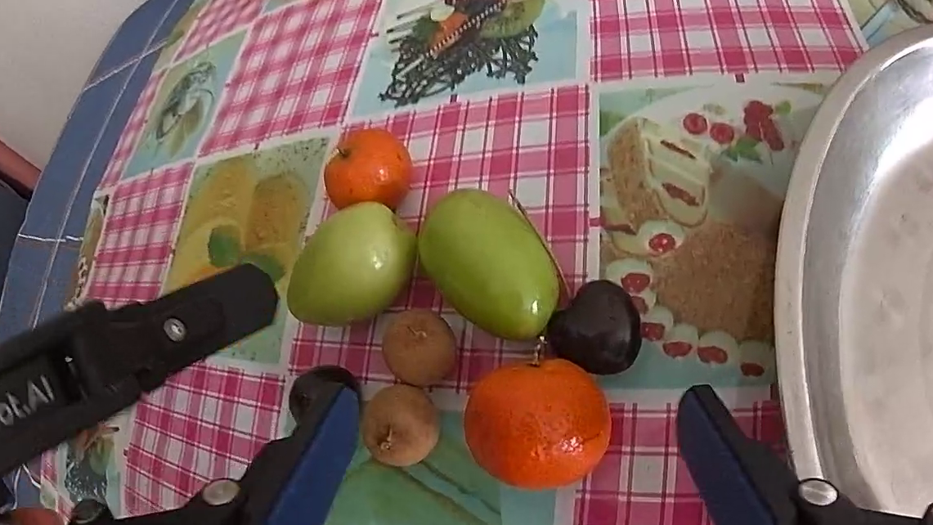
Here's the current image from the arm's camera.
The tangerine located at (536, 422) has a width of 3.9cm.
